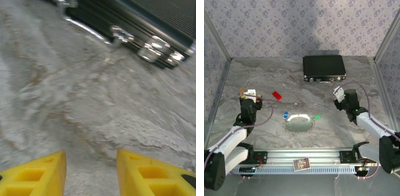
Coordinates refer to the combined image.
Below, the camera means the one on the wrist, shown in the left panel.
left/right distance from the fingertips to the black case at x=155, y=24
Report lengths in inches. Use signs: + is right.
3.4
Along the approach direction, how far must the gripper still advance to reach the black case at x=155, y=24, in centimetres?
16.0
